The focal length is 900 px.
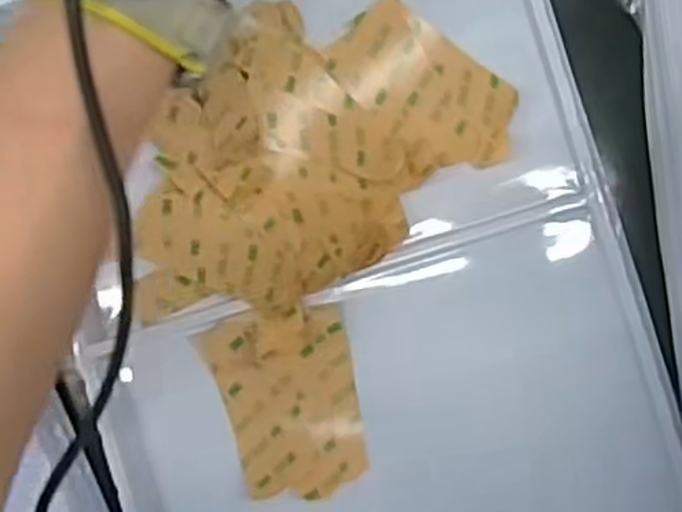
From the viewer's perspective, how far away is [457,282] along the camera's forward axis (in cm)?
40.3

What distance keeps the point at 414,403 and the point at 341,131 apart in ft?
0.419

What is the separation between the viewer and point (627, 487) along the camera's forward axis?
15.57 inches

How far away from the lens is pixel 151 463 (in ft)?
1.383

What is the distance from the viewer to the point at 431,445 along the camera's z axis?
0.421 meters

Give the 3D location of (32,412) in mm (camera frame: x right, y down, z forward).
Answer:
(-96, 49, 319)

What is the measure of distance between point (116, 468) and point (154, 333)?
2.32 inches

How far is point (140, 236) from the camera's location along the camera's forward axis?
0.418 metres

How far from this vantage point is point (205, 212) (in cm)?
41.5

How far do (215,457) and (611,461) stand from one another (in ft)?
0.580

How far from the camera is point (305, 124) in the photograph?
0.407 meters

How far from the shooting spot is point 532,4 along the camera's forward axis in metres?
0.391

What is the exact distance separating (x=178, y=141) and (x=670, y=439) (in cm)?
25.3

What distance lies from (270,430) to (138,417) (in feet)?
0.186

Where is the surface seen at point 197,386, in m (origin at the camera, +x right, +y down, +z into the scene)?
(-0.060, 0.057, 0.422)

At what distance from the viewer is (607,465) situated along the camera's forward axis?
1.309 ft

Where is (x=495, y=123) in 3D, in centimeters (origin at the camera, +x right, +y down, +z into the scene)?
(6.9, -5.9, 39.3)

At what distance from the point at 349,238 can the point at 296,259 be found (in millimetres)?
26
